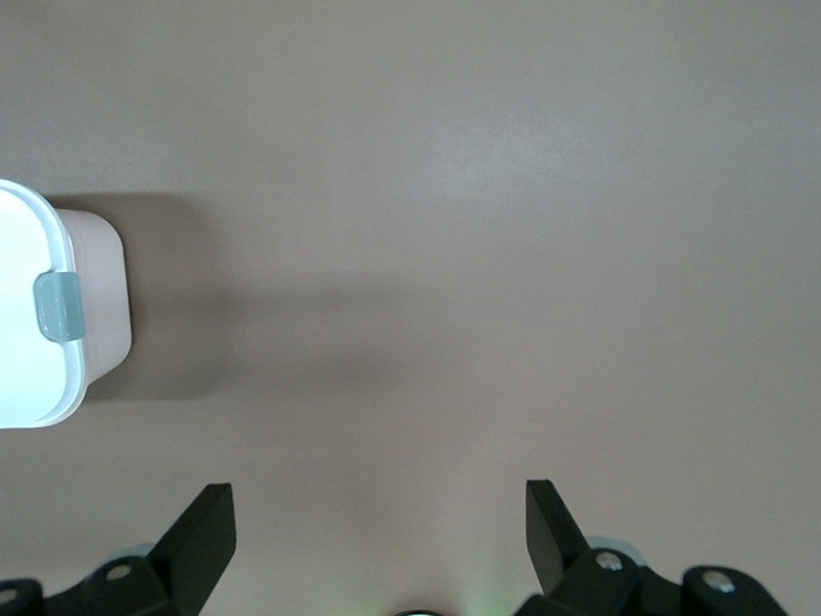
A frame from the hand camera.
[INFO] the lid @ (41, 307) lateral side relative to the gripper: Left.
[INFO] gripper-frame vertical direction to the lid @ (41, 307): Up.
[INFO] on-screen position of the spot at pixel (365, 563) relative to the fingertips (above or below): Below.
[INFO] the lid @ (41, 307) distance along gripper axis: 29.6 cm.
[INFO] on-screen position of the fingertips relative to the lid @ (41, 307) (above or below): Below.
